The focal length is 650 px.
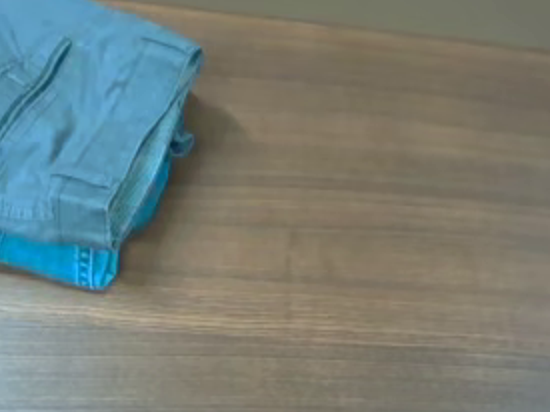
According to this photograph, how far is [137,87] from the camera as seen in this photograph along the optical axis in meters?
0.528

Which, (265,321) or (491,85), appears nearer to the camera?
(265,321)

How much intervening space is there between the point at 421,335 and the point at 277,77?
0.302 meters

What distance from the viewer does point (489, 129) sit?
2.261ft

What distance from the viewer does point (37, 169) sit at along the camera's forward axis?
1.548 feet

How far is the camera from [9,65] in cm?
49.6

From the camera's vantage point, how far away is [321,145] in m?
0.639

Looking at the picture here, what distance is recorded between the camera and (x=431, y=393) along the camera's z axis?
0.521 meters

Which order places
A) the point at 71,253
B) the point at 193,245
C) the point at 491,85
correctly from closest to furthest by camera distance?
the point at 71,253, the point at 193,245, the point at 491,85

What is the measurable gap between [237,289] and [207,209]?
81 mm

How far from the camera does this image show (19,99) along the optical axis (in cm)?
48.6

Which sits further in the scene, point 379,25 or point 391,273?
point 379,25

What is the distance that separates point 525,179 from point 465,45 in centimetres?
19.1

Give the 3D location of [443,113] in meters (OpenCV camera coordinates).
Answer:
(0.179, -0.099, 0.691)

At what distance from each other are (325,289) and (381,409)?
0.106 meters

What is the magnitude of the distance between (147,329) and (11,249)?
0.120 m

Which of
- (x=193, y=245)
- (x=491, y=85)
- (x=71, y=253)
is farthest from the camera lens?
(x=491, y=85)

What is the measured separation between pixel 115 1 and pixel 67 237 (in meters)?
0.348

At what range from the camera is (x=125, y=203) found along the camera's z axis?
0.490 metres

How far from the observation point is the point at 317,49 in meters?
0.713

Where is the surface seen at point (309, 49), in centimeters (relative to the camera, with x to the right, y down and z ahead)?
(3.7, -17.3, 71.1)

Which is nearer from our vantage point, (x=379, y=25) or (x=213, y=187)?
(x=213, y=187)

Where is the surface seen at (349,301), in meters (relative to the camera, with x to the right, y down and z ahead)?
(0.062, 0.080, 0.553)
